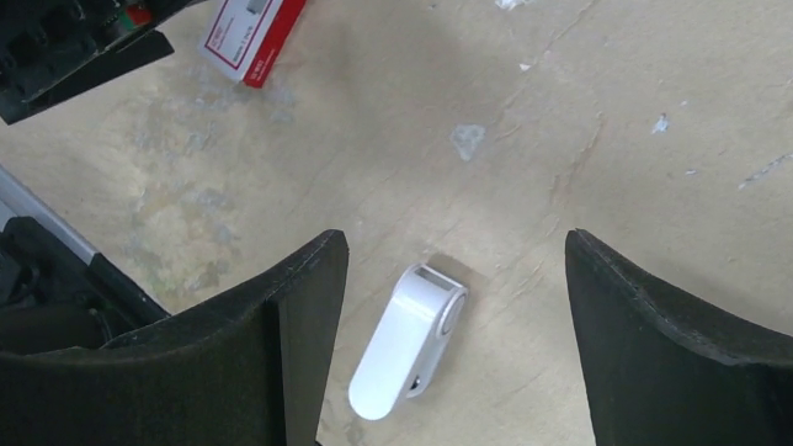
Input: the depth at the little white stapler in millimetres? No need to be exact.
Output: 224 millimeters
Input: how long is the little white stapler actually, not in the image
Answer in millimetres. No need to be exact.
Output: 69 millimeters
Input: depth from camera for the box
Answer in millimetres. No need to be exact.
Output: 270 millimeters
